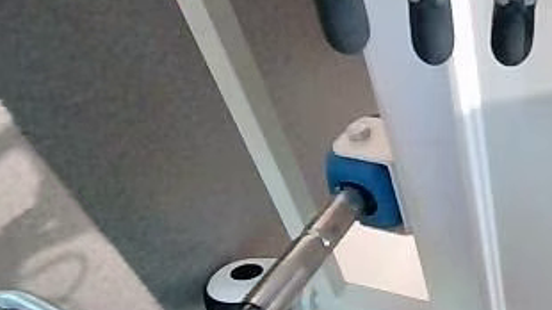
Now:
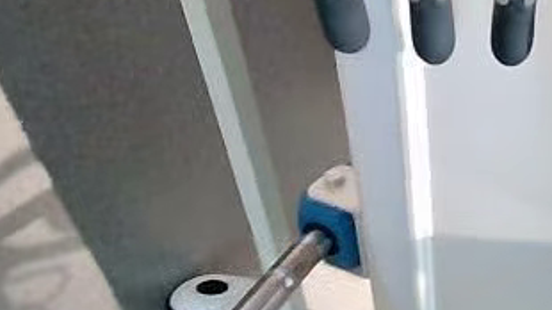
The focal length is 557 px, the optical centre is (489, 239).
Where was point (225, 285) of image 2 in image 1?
[259, 268]
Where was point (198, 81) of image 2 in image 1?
[194, 60]
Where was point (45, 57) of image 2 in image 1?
[33, 54]
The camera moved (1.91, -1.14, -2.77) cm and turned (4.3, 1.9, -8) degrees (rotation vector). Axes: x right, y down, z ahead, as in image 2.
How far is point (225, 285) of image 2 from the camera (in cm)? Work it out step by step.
In image 1: (259, 268)
Lens distortion: small
Corrected for the turn = (259, 268) rotated by (-4.3, -1.9, 8) degrees = (231, 276)
Disparity in y = 276 − 285 = -9 px, too small to triangulate
Depth ≈ 68.4 cm
